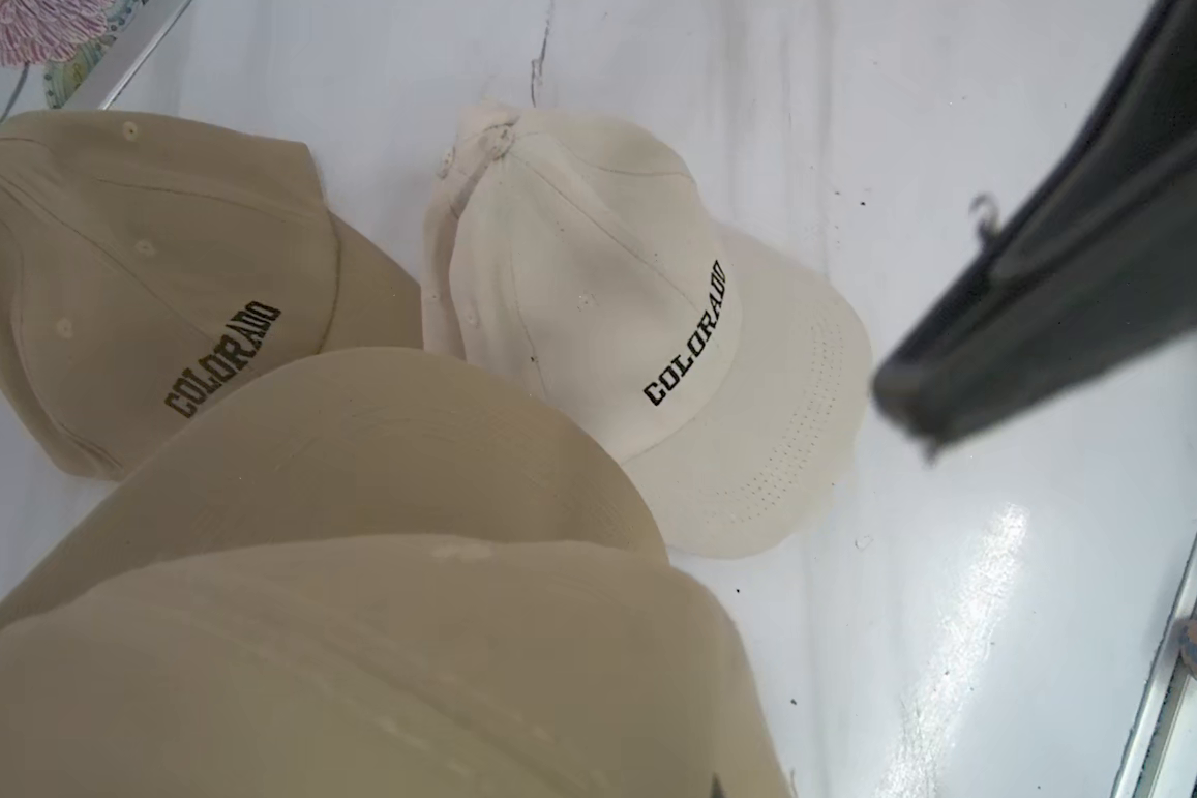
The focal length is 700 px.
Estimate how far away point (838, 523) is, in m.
0.404
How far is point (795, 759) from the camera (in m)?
0.378
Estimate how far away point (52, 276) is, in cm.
30.8
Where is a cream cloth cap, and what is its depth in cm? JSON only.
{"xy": [606, 314], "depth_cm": 32.0}
